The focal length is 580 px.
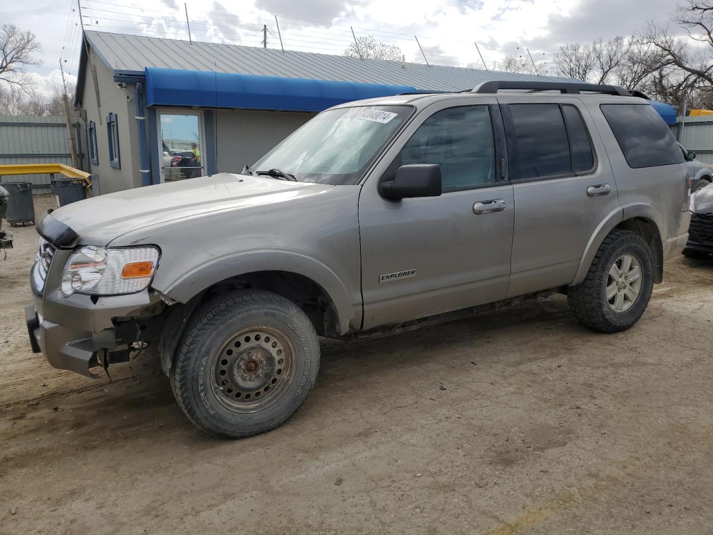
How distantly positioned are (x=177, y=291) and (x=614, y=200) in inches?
140

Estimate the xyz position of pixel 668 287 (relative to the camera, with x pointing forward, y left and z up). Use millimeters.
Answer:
(6992, -3741, -237)

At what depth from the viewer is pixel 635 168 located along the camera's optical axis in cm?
494

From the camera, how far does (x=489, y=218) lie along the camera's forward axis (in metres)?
4.12

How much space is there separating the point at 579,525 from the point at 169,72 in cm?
1141

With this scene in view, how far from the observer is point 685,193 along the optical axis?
5.31 metres

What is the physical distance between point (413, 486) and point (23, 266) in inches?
303

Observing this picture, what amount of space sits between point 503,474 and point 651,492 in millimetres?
704

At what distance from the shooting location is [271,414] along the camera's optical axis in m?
3.47

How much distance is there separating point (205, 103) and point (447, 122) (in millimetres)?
9047

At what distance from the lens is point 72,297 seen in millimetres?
3061

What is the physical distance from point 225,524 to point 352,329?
1.50 metres

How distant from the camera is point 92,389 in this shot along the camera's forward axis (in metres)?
4.23

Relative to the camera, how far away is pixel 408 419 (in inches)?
143

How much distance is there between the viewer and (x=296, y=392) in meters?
3.55

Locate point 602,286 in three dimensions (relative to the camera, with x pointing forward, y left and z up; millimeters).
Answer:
(4852, -2049, -155)

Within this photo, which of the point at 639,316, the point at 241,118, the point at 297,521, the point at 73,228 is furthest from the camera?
the point at 241,118

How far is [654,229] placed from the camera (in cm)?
516

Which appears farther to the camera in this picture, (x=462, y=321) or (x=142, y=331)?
(x=462, y=321)

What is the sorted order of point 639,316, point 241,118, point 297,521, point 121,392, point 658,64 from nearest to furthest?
1. point 297,521
2. point 121,392
3. point 639,316
4. point 241,118
5. point 658,64

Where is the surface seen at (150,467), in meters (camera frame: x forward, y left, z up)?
(3.18, 1.12, -1.09)

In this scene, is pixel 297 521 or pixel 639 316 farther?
pixel 639 316

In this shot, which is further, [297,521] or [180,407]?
[180,407]
